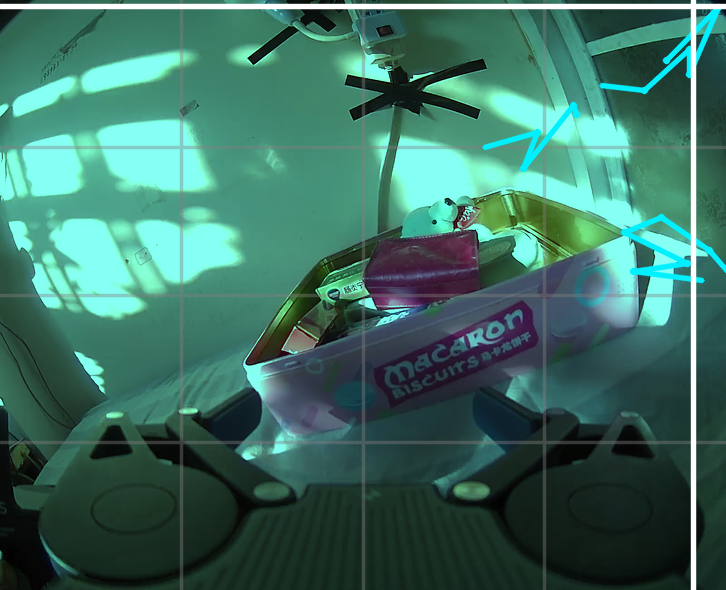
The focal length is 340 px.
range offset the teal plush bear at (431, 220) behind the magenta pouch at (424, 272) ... 137 millimeters
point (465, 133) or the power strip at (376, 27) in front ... The power strip at (376, 27)
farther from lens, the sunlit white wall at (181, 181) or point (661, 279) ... The sunlit white wall at (181, 181)
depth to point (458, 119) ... 448 millimeters
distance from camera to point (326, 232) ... 505 millimeters
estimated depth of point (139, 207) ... 453 millimeters
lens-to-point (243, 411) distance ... 112 millimeters
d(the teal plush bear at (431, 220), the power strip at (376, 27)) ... 283 millimeters
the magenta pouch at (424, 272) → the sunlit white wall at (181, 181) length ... 426 millimeters
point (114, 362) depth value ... 563 millimeters
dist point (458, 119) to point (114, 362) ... 805 millimeters
